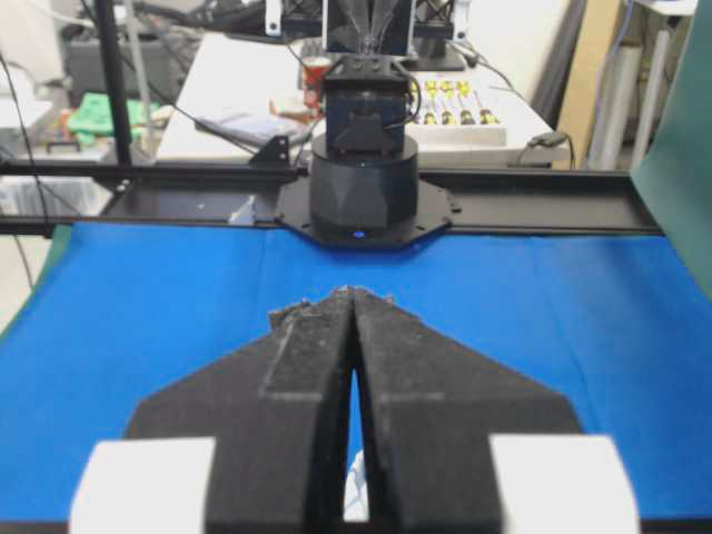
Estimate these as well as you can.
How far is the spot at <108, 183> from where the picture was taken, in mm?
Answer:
Approximately 892 mm
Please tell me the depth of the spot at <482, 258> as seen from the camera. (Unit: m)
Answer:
Approximately 0.740 m
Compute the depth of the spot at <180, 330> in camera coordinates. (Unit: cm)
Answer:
Approximately 61.3 cm
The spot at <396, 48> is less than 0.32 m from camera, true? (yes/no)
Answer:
No
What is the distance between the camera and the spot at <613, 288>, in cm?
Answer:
Approximately 70.3 cm
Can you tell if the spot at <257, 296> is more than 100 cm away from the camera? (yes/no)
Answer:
No
